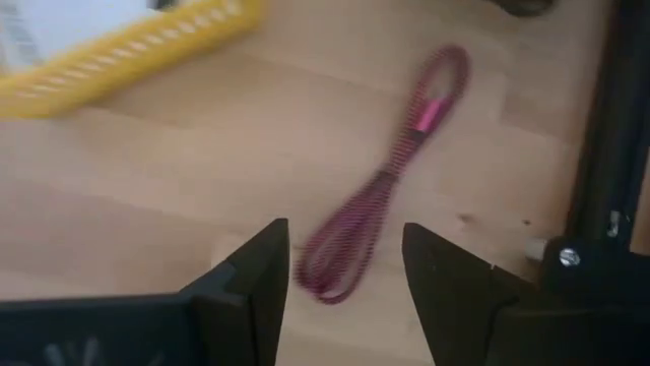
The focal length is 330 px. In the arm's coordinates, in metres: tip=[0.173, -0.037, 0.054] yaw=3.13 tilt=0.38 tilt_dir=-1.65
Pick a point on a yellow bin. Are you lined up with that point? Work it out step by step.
Yellow bin: pixel (123, 56)
Spot straight below the gripper: (340, 219)
Error right in the image ≈ -0.098 m
Error up in the image ≈ 0.075 m
Image right, in the arm's axes = (cos(yaw), sin(yaw)) = (cos(3.13), sin(3.13)) = (-1.000, 0.012)
Image up, in the arm's axes = (-sin(yaw), cos(yaw)) = (-0.012, -1.000)
Move = error right × image right + error up × image up = -0.098 × (-1.000, 0.012) + 0.075 × (-0.012, -1.000) = (0.097, -0.076) m
Goal = tip + move = (0.173, -0.037) + (0.097, -0.076) = (0.270, -0.113) m
Length of the move = √(0.097² + (-0.076)²) = 0.123 m
Lined up (within 0.02 m)? 0.123 ≥ 0.02, so no
